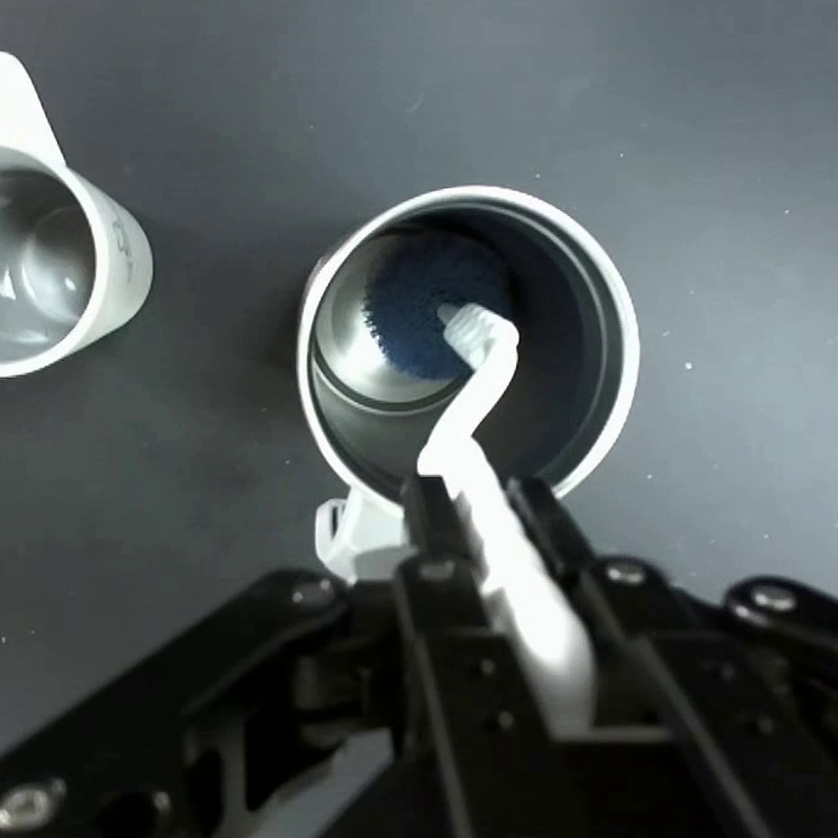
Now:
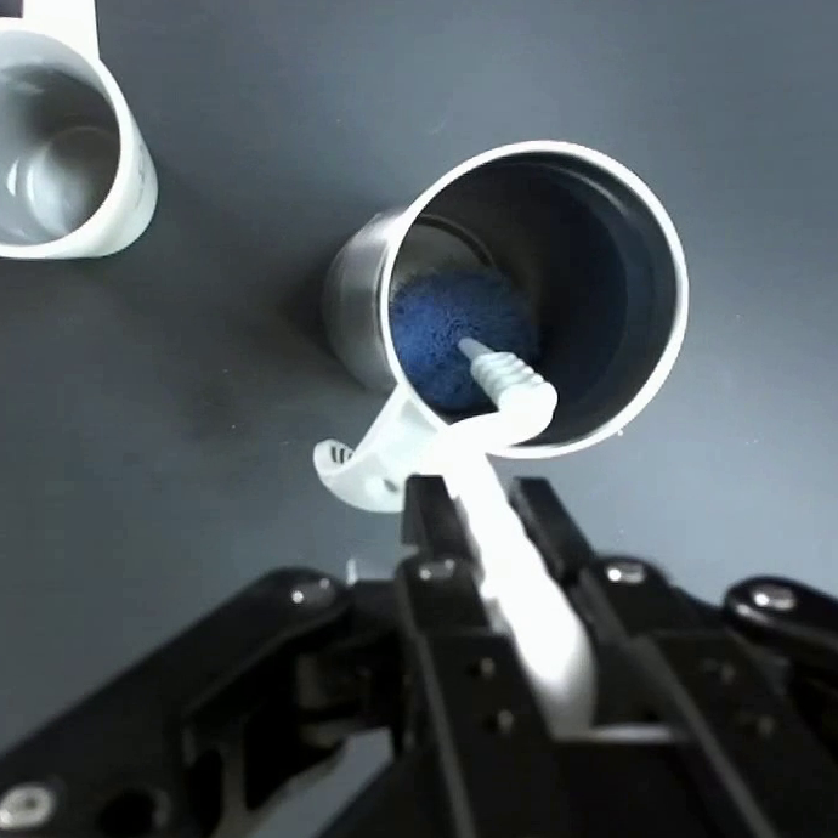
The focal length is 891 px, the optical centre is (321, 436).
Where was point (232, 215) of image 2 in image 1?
[230, 254]
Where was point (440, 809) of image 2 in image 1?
on the gripper
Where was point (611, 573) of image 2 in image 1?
on the gripper
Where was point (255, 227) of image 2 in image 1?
[256, 260]
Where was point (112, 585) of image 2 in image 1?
hidden
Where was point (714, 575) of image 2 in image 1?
[827, 490]
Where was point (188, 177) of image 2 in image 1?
[177, 229]
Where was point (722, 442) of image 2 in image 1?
[801, 351]
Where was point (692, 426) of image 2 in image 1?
[765, 342]
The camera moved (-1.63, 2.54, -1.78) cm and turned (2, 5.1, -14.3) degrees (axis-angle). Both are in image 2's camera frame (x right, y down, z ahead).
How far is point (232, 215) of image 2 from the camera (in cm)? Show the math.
Match in image 1: (230, 254)
Lens distortion: small
Without the rotation = (230, 254) rotated by (-2, -5.1, 14.3) degrees = (195, 257)
Shift in y = 257 - 215 = 42 px
Pixels from centre = 257 - 436 = -179 px
Depth = (focal length * move down - pixels from centre * move ahead) / shift = (891 * 2.54 - (-179) * (-1.78)) / 42 = (2263.14 - 318.62) / 42 = 1944.52 / 42 = 46.3 cm
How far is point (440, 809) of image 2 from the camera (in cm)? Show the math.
Match in image 1: it moves with the camera, so can't triangulate
Estimated depth ≈ 8.2 cm
